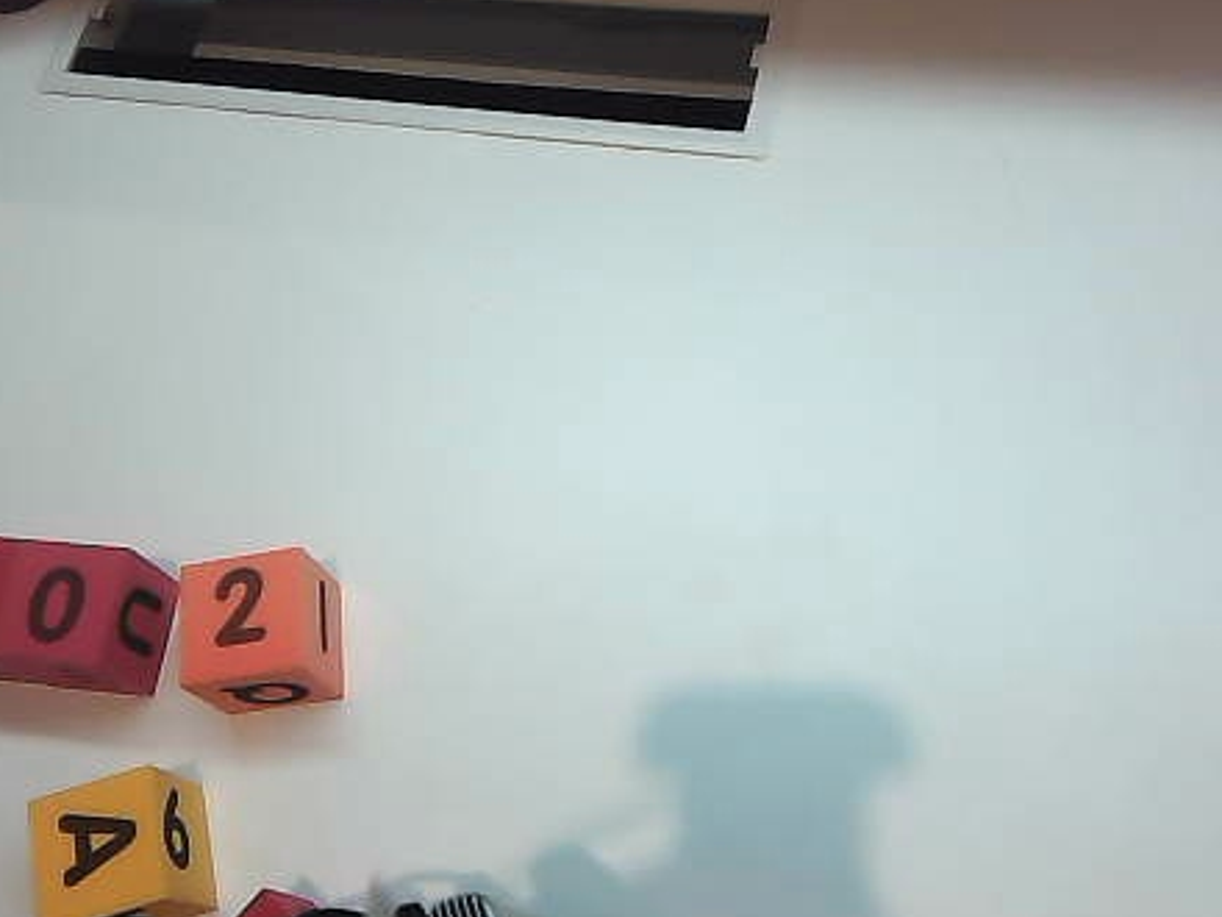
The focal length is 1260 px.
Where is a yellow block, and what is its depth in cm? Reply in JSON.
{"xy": [120, 840], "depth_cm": 47.0}
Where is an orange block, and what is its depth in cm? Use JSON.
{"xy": [256, 615], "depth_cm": 49.5}
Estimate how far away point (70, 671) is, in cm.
51.0
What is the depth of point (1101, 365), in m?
0.527
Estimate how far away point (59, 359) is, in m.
0.622
